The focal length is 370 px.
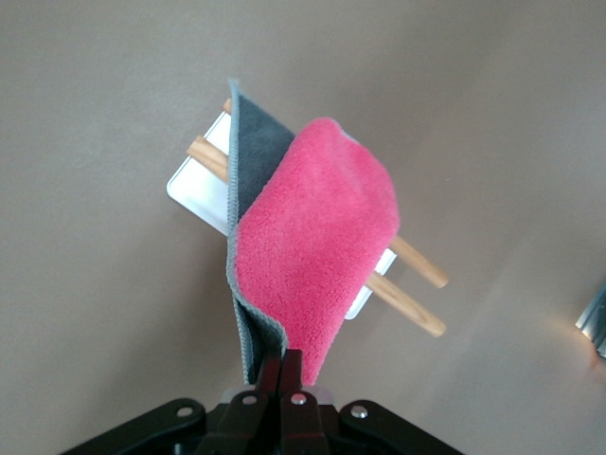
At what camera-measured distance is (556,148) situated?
495 mm

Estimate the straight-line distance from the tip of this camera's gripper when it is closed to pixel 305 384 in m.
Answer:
0.018

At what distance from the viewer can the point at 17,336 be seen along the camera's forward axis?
31.1cm

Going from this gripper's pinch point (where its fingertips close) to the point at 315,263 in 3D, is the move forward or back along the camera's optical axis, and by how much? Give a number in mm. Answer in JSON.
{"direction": "forward", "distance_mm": 45}

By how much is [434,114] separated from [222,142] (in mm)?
246

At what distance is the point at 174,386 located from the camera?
36.0 centimetres

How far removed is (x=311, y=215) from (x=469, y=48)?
34.8 cm

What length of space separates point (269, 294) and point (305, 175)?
85mm

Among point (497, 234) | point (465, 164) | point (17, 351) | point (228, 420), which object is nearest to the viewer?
point (228, 420)

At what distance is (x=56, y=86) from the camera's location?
0.987 feet

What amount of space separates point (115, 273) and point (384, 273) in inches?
11.10

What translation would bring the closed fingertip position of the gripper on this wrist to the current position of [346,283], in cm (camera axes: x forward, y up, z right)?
(4.9, 3.2, 3.4)

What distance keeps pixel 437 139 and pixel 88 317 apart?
410 millimetres

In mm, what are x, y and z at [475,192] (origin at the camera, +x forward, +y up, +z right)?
(458, 48, 213)

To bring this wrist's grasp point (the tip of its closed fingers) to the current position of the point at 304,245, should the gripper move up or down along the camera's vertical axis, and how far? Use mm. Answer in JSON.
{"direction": "up", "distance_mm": 54}

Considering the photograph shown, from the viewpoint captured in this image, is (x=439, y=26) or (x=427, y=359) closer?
(x=439, y=26)

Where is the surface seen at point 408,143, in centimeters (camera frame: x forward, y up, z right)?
(41.8, 10.0, 11.7)

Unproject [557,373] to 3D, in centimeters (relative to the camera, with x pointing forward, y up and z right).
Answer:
(54.7, -21.4, 37.8)

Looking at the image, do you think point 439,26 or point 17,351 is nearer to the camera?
point 17,351

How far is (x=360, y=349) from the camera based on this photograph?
42.7 centimetres

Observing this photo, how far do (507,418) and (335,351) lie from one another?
30.7cm

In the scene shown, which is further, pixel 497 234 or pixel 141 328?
pixel 497 234

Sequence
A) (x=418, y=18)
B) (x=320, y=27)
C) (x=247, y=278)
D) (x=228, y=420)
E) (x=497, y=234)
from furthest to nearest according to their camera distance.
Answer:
(x=497, y=234), (x=418, y=18), (x=320, y=27), (x=247, y=278), (x=228, y=420)

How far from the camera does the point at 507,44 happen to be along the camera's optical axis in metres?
0.449

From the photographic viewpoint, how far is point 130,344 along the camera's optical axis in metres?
0.342

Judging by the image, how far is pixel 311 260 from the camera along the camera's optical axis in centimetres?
21.0

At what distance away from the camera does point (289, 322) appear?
18.5 cm
